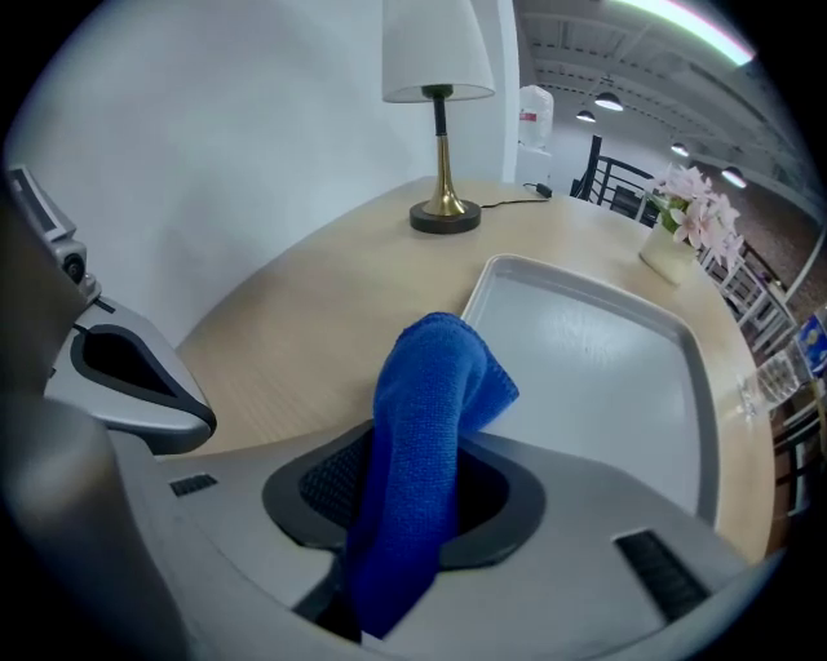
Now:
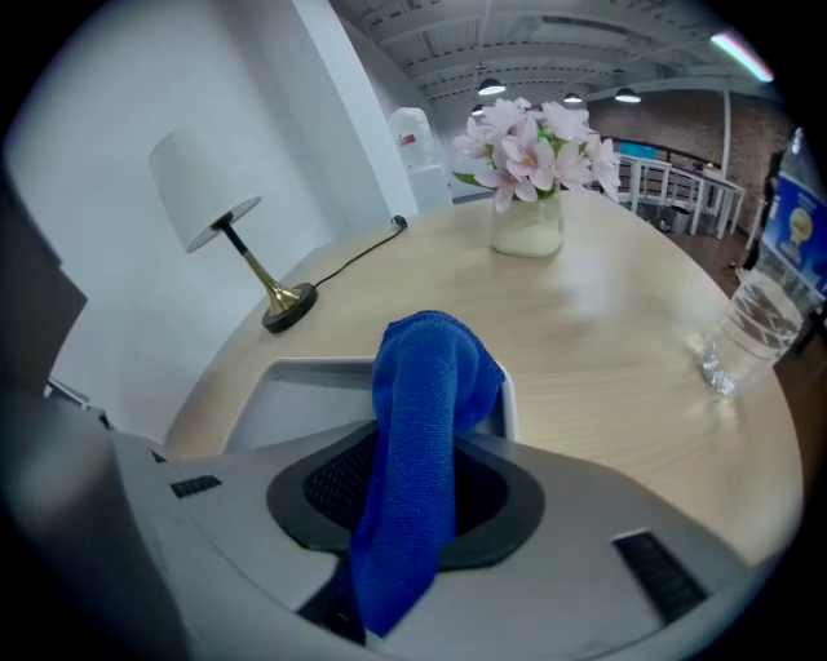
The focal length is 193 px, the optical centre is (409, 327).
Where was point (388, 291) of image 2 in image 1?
[571, 247]
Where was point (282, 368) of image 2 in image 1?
[511, 266]
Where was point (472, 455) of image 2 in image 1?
on the gripper
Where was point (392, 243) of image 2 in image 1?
[542, 206]
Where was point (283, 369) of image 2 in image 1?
[512, 268]
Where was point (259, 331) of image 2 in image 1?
[391, 225]
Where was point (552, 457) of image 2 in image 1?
on the gripper
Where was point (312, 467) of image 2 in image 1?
on the gripper
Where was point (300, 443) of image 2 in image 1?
on the gripper
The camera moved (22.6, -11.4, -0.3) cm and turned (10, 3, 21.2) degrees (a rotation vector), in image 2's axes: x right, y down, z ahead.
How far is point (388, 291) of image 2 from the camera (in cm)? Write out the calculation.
Match in image 1: (571, 247)
Lens distortion: too large to triangulate
Depth ~ 29.3 cm
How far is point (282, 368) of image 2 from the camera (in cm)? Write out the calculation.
Match in image 1: (511, 266)
Lens distortion: too large to triangulate
Depth ~ 20.7 cm
